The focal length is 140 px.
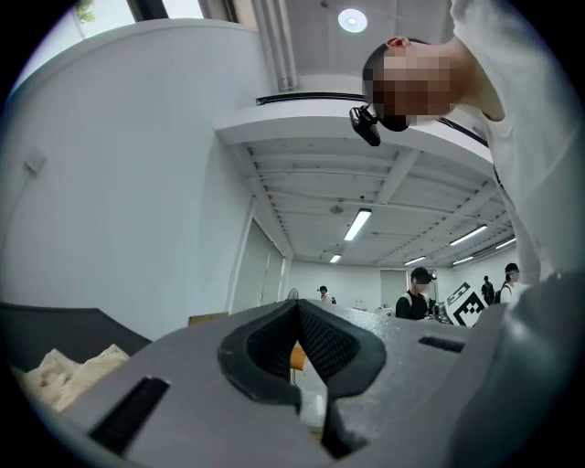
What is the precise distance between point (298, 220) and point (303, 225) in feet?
0.83

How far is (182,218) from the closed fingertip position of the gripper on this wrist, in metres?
1.24

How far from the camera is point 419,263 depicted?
451.0 cm

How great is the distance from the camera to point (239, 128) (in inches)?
43.44

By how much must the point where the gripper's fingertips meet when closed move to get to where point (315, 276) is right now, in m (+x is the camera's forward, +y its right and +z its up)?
(5.261, 0.878, -1.753)

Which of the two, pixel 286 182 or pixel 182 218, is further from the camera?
pixel 286 182

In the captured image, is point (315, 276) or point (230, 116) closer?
point (230, 116)

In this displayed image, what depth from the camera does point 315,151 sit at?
155.7 cm

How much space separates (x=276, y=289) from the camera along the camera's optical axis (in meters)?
4.79

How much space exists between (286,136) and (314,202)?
1.48m

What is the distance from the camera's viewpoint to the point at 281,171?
1.90 metres

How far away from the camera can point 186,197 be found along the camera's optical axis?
96.0 centimetres

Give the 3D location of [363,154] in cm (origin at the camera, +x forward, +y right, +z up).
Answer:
(146.2, 85.3, 94.6)

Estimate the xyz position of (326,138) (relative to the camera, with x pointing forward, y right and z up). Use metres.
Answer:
(1.371, 0.374, 1.063)

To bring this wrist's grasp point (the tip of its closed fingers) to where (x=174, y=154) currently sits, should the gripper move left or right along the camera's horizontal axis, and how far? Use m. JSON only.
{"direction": "left", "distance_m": 0.903}

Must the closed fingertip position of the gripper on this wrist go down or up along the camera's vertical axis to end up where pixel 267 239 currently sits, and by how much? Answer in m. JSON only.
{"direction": "down", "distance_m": 0.136}

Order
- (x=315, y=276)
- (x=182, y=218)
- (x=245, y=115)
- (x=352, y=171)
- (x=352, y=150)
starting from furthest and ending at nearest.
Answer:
1. (x=315, y=276)
2. (x=352, y=171)
3. (x=352, y=150)
4. (x=245, y=115)
5. (x=182, y=218)

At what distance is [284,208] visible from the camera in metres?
2.88

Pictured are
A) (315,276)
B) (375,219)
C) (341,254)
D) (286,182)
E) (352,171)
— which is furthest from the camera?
(315,276)

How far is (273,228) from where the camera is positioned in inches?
131.32

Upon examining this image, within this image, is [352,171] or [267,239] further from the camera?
[267,239]

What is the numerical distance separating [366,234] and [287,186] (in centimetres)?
248.1

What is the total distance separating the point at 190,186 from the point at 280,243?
129.43 inches

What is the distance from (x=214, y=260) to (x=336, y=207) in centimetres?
173.8

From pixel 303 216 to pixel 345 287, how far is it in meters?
3.76

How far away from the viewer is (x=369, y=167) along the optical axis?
1.61 meters

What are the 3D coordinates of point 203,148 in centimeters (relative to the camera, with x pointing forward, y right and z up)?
(102.9, -83.8, 77.4)
